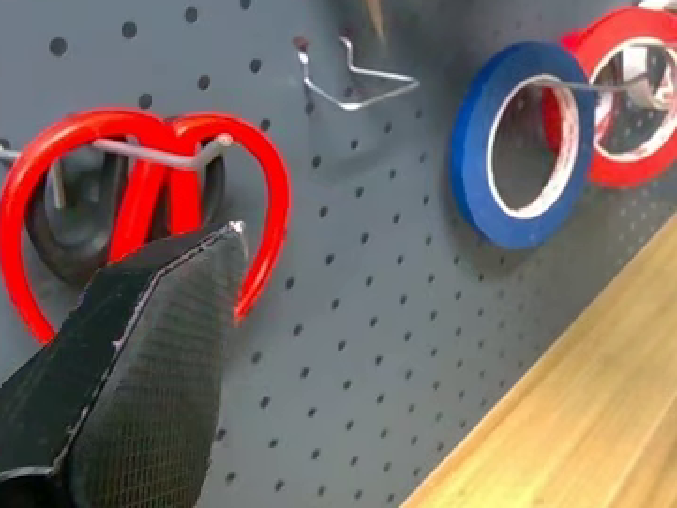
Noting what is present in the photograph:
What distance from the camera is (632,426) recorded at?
45.9cm

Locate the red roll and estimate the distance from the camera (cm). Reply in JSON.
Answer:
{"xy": [638, 94], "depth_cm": 48.4}

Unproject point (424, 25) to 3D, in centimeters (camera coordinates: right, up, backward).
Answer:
(4.1, 10.8, -34.0)

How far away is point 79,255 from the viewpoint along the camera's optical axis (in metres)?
0.225

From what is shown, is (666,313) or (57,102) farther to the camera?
(666,313)

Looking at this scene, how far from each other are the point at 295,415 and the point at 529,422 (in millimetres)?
182

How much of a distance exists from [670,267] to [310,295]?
0.392 m

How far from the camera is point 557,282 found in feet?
1.722

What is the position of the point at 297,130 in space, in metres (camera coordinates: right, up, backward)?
(-0.017, 0.051, -0.305)

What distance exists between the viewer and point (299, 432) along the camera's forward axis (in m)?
0.366

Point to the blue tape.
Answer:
[520, 143]

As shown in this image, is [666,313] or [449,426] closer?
[449,426]

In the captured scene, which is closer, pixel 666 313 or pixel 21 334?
pixel 21 334

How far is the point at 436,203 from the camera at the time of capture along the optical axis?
1.272 feet

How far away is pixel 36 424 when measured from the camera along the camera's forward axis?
0.217 ft

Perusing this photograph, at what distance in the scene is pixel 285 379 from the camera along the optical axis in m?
0.351

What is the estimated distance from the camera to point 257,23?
0.911 feet

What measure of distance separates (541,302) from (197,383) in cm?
45.1

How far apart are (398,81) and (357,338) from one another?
129 millimetres
